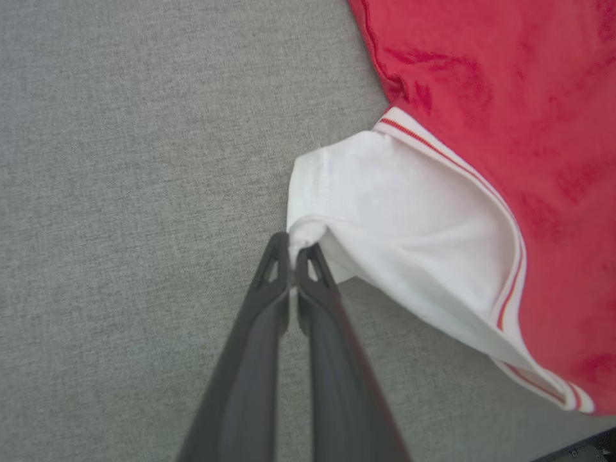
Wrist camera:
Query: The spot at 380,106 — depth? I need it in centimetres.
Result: 17.1 centimetres
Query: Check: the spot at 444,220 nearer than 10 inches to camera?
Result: yes
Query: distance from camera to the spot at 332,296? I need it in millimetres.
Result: 79 millimetres
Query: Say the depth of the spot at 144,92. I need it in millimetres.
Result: 153 millimetres
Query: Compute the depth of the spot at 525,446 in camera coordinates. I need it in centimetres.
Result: 17.2 centimetres
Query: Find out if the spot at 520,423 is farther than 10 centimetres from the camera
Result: yes
